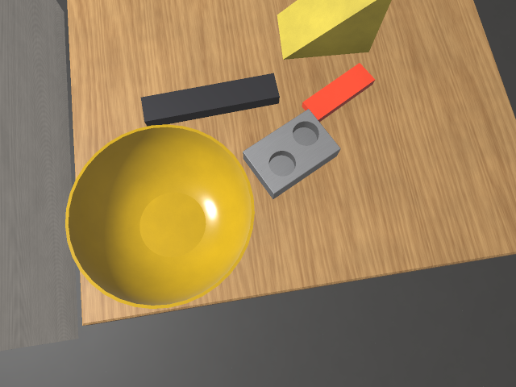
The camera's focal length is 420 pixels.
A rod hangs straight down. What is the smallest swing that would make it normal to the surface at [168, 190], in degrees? 10 deg.
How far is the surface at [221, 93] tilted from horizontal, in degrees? 0 deg.
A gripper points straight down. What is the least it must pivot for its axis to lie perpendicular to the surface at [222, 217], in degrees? 37 deg.
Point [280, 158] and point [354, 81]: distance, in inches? 5 inches.
